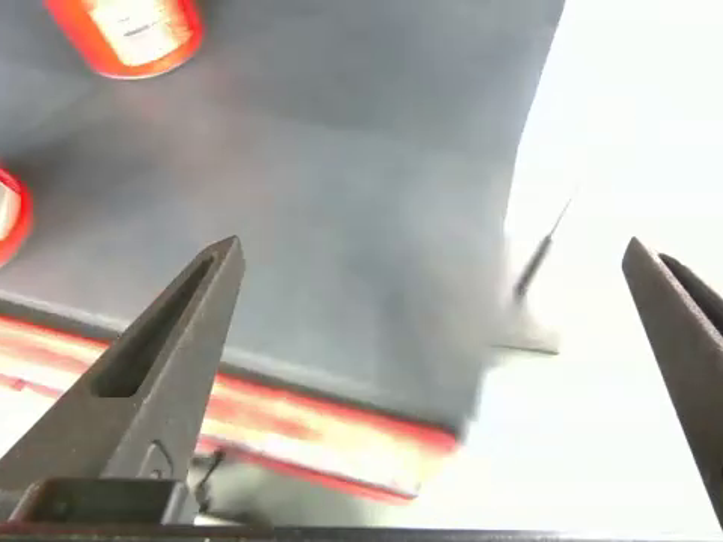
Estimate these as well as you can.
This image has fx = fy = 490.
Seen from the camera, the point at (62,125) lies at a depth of 12 inches.
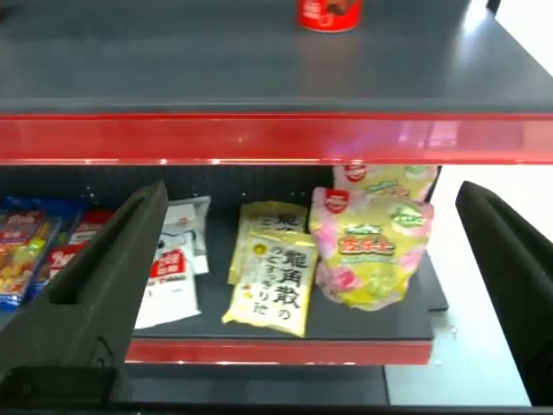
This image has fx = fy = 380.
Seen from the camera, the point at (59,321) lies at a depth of 3 inches.
